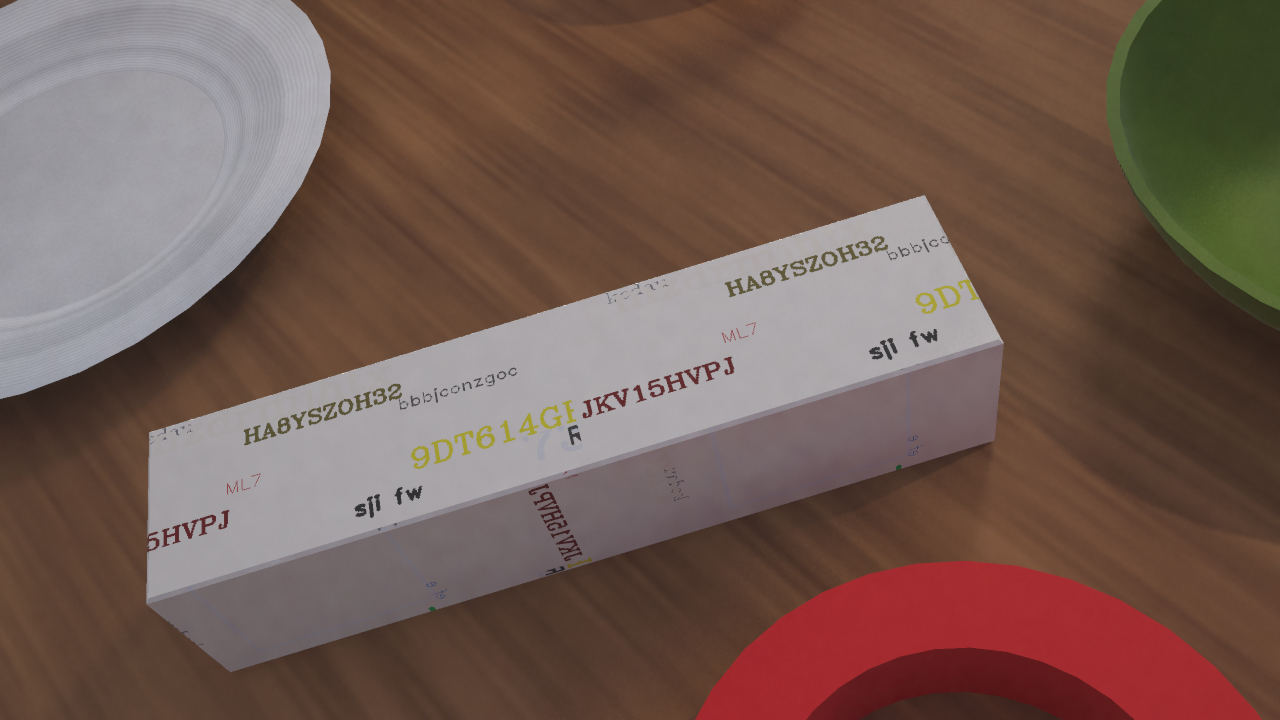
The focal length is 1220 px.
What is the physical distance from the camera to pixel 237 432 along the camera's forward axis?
0.274 m

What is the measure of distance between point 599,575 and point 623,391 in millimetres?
48

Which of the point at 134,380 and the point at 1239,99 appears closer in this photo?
the point at 1239,99

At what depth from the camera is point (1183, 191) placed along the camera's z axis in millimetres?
298

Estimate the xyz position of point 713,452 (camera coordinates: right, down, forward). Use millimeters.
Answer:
(16, 20, 258)

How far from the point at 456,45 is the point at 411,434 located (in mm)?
183

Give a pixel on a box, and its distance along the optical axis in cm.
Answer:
(569, 436), 25.7 cm

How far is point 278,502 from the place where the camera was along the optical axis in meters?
0.261

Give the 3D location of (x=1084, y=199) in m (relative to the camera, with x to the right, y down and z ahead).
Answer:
(0.116, -0.042, 0.318)

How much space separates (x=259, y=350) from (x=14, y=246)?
101mm

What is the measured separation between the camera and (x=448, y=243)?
0.351 m

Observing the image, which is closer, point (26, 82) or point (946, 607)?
point (946, 607)

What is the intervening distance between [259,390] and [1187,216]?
9.53 inches

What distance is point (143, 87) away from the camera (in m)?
0.414

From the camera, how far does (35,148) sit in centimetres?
40.6

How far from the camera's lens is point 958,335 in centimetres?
25.3

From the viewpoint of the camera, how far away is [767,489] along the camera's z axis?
0.904ft

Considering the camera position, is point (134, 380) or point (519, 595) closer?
point (519, 595)
